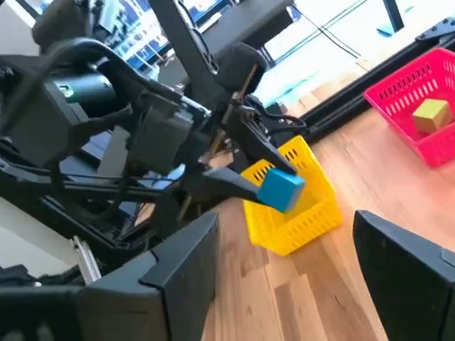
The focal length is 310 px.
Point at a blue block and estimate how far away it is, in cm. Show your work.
Location: (281, 188)
Opposite edges: (263, 181), (298, 198)
Span in the image = sqrt((298 - 263)^2 + (198 - 181)^2) = 39 px
Actual span: about 3.4 cm
Depth = focal length * actual span / span in the image = 310 * 3.4 / 39 = 27.0 cm
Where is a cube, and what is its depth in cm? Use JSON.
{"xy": [432, 115], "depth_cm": 36.8}
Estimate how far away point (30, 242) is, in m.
2.466
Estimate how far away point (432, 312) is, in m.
0.065
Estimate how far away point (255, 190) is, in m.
0.291
